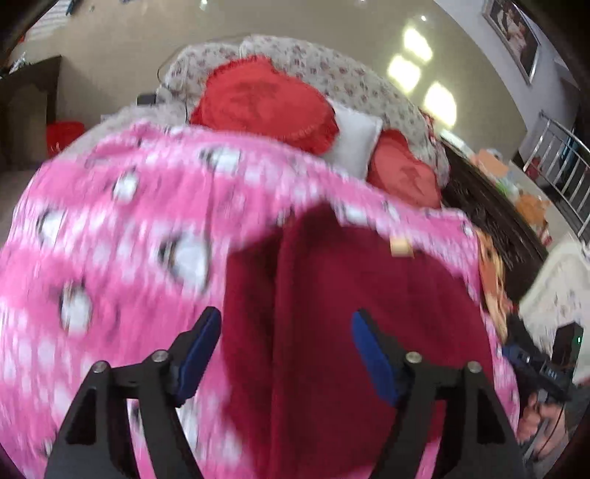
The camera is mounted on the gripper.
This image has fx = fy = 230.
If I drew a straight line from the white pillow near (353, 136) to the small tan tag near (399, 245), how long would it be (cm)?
About 53.3 centimetres.
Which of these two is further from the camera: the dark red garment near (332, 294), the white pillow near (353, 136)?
The white pillow.
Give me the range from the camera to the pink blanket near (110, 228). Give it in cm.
About 16.3 centimetres.
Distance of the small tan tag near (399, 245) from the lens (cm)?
About 25.8 centimetres.
